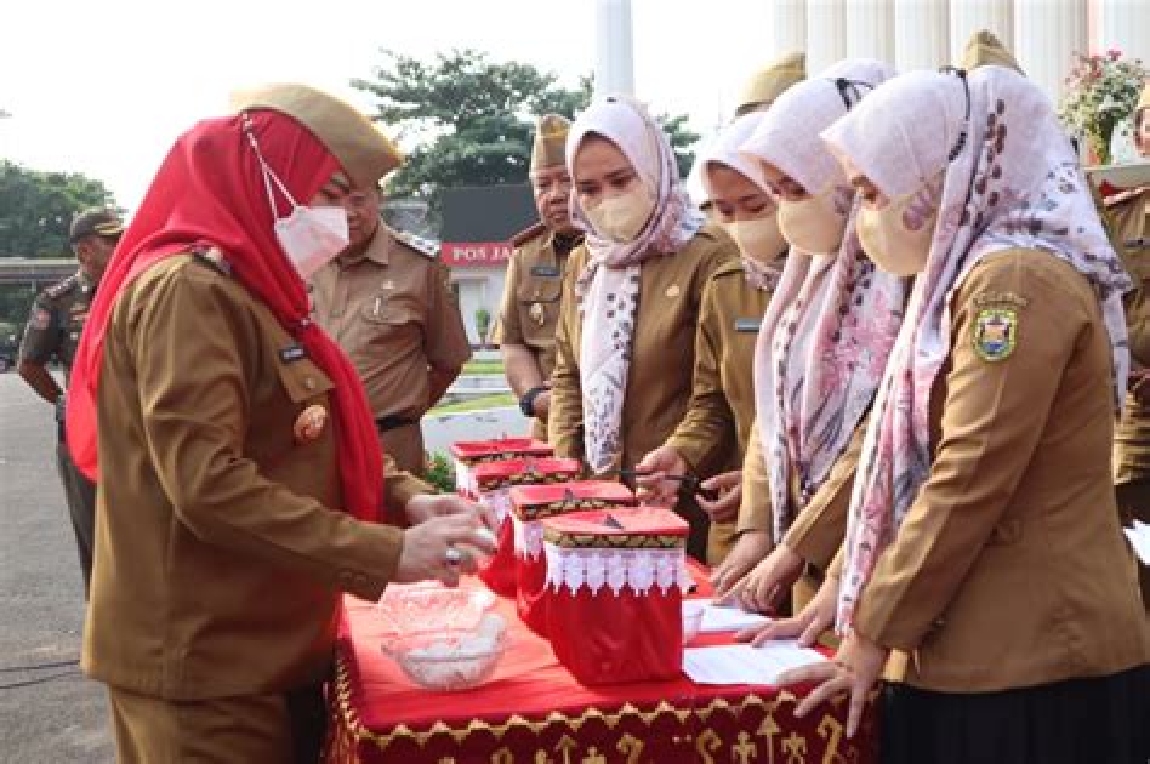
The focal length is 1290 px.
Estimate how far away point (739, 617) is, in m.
2.31
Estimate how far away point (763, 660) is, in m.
2.04
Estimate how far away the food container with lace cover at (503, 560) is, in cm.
262.3
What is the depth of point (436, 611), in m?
2.35
